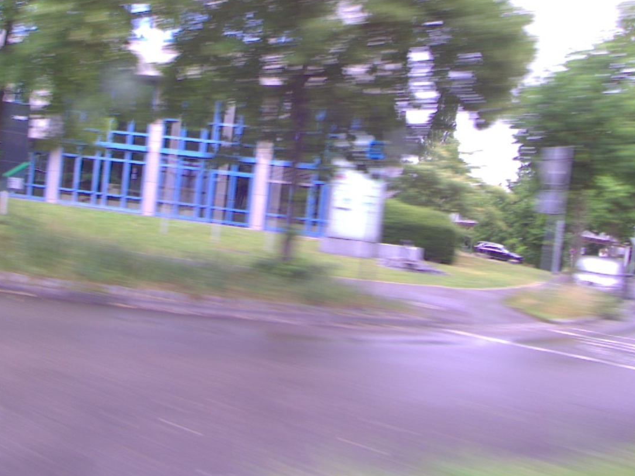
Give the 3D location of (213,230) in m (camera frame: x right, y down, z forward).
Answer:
(-4.50, -0.34, 24.70)

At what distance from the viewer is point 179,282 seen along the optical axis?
1002cm

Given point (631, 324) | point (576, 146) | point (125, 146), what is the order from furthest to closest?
point (125, 146)
point (576, 146)
point (631, 324)

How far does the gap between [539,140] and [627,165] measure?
2581mm

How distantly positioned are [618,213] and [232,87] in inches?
891

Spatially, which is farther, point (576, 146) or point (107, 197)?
point (107, 197)

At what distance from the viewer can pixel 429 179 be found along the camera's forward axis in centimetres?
2753

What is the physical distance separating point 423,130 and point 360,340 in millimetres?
5378

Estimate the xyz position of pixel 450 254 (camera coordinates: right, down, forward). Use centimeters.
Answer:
(549, 65, 2419)

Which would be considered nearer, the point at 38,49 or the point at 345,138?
the point at 38,49

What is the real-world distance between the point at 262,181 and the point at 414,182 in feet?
24.5

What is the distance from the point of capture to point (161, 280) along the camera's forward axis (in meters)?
9.78

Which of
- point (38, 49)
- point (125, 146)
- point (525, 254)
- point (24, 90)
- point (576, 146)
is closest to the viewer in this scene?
point (38, 49)

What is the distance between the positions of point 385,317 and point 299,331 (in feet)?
7.66

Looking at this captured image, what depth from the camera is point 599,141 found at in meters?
16.5

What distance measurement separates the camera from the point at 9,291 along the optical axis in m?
8.98

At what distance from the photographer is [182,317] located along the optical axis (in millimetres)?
8972

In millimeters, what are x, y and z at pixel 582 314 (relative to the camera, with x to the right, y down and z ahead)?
(6660, 1867, 14835)

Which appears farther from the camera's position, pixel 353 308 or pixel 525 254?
pixel 525 254

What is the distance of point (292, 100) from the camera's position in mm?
11780

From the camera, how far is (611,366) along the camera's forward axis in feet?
30.5

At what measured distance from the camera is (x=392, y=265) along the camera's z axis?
20.5 m

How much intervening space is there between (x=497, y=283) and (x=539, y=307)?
6.56m
